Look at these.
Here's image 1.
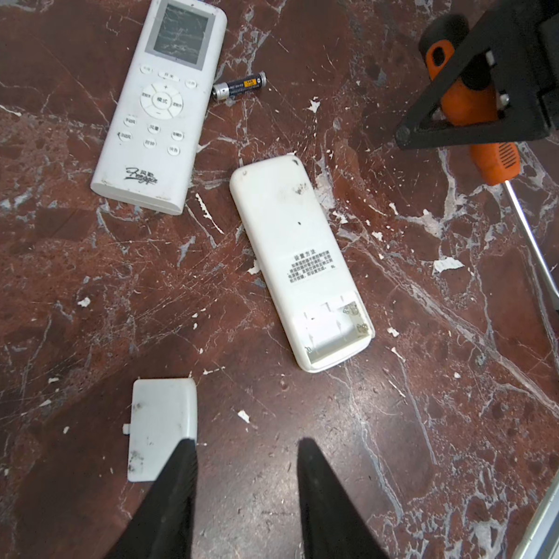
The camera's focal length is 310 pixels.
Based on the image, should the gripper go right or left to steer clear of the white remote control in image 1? Right.
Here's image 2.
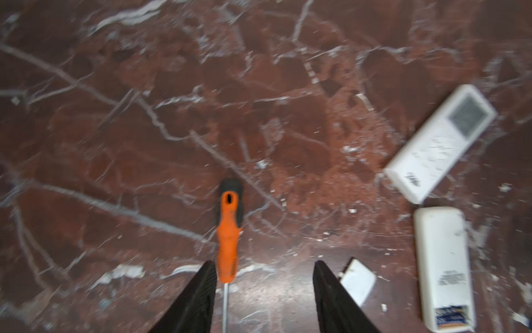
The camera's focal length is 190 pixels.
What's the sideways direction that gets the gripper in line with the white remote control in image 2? Right.
